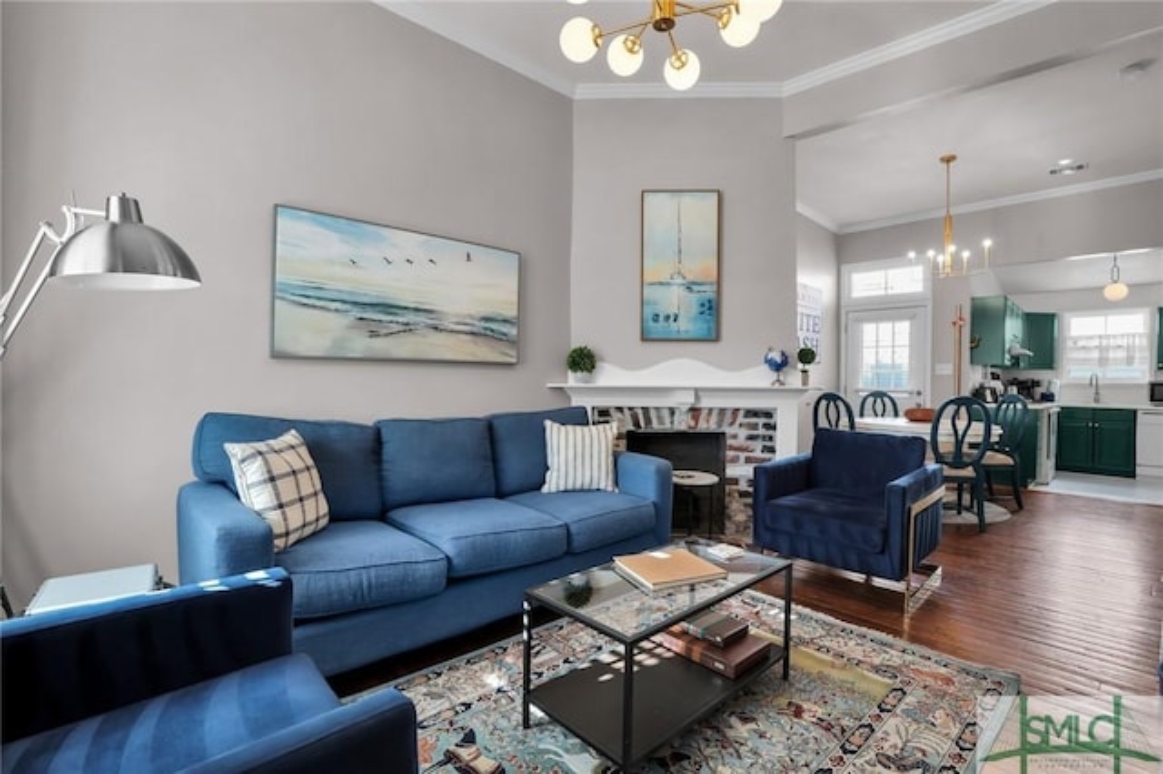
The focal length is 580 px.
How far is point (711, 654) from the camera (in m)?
1.931
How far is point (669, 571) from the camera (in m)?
1.923
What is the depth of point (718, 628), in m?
2.015
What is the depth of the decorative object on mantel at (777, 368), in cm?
385.2
